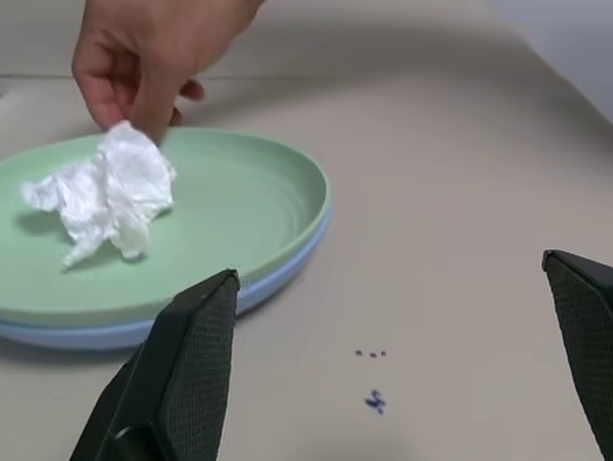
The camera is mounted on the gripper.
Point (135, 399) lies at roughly 8.5 cm from the camera.
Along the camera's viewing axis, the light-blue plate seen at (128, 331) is 21.9 cm out.
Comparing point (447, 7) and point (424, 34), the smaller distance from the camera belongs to point (424, 34).
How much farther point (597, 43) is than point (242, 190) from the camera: 79.0 cm.
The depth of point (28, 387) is 22.7 cm.
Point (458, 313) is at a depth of 26.3 cm.
